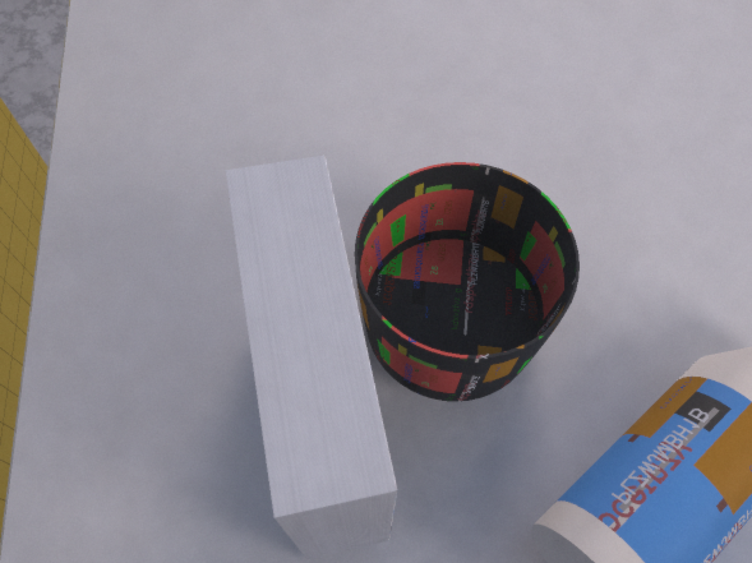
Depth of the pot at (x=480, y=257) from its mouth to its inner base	6.4 cm
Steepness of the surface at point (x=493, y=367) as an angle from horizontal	88°
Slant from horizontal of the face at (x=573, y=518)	46°
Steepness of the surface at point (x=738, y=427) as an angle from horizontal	2°
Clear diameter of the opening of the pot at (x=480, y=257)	10.1 cm
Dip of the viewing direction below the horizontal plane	62°
